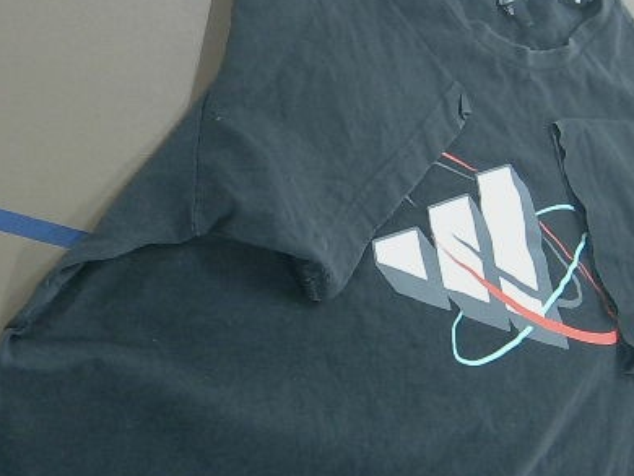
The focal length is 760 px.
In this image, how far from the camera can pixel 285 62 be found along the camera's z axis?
1.420 ft

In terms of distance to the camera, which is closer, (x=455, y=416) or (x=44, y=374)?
(x=44, y=374)

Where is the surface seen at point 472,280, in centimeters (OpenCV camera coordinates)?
(9.7, 2.6, 49.0)

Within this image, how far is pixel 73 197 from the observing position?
0.358 m

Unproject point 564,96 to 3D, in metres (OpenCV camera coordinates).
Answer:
(0.182, -0.105, 0.575)

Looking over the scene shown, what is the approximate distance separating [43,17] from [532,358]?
0.362m

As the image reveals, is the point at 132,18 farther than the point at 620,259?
No

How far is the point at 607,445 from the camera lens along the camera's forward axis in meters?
0.530

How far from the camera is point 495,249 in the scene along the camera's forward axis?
507 mm

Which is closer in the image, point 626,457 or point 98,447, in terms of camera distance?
point 98,447

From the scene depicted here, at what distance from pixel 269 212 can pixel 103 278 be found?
8.9 centimetres

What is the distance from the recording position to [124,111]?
38.1 cm

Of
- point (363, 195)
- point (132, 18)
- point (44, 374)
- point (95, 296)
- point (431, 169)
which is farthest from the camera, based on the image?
point (431, 169)

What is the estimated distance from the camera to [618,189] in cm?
57.5

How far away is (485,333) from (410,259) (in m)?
0.071

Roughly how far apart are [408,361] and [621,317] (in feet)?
0.627

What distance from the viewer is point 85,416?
0.340 metres

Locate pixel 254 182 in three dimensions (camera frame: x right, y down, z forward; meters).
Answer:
(-0.032, -0.029, 0.389)

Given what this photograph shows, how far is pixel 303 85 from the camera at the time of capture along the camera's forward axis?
44.0 cm

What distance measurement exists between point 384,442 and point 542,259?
18.4 cm

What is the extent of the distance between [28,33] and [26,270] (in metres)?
0.118

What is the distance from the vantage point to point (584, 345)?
53.6 centimetres

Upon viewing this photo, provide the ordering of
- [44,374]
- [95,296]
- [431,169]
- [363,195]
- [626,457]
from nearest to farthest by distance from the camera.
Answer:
[44,374] < [95,296] < [363,195] < [431,169] < [626,457]
